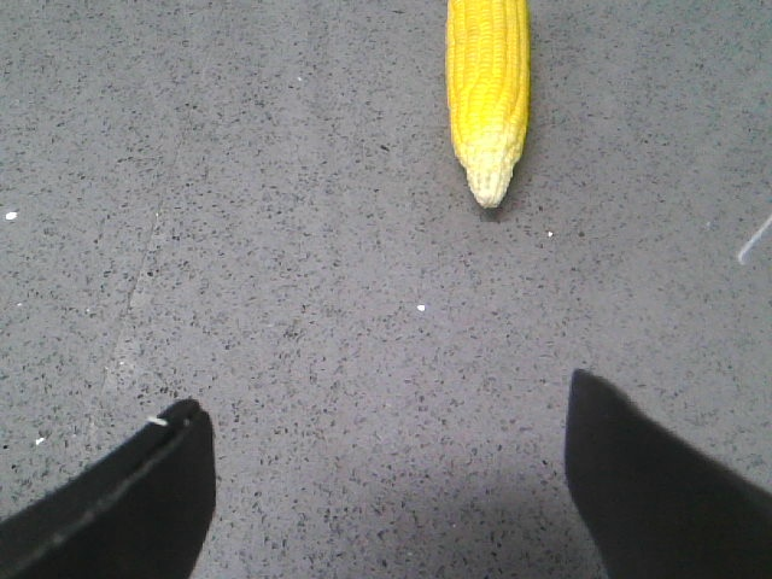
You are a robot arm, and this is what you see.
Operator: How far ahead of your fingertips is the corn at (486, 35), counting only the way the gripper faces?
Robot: Estimated 27.9 centimeters.
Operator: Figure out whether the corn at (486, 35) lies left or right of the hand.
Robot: Right, no doubt.
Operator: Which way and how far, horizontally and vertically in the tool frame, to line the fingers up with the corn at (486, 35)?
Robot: Go 5.6 centimeters to the right and 8.0 centimeters up.
